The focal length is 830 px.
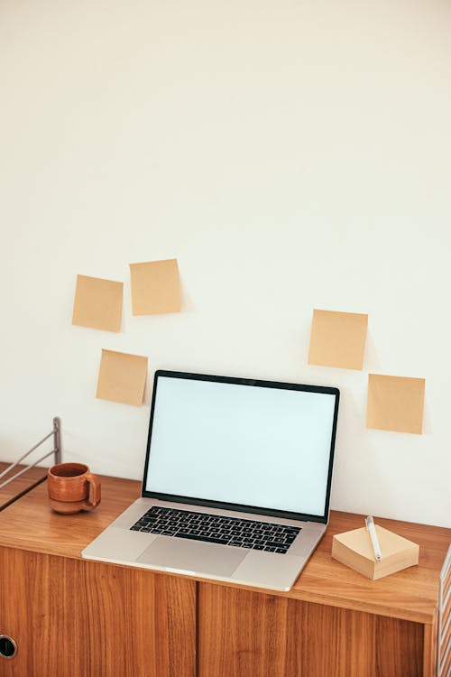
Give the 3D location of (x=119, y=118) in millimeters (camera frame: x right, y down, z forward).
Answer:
(-229, -475, 1791)

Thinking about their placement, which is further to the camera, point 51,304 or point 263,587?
point 51,304

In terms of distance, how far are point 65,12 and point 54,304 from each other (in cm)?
64

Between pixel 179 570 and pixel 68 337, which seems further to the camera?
pixel 68 337

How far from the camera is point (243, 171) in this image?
5.67 ft

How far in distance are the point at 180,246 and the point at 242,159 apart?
23 cm

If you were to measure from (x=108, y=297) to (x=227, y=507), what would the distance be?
536mm

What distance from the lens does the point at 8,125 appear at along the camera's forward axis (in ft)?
6.15

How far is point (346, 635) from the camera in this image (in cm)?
146

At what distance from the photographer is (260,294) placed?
176 centimetres

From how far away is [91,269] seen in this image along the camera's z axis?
6.15 feet

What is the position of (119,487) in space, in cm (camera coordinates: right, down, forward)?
(-24, 34, 188)

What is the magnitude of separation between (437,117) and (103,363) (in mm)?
895

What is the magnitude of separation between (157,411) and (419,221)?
2.26 ft

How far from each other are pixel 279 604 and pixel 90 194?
957 millimetres

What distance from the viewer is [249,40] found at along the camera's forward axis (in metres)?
1.68

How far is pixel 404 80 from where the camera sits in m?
1.60

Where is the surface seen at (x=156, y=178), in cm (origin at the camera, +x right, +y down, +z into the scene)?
(-15, -35, 179)

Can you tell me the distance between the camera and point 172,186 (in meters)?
1.78

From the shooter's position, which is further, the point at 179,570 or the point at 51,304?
the point at 51,304

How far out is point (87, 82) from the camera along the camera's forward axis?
180 centimetres
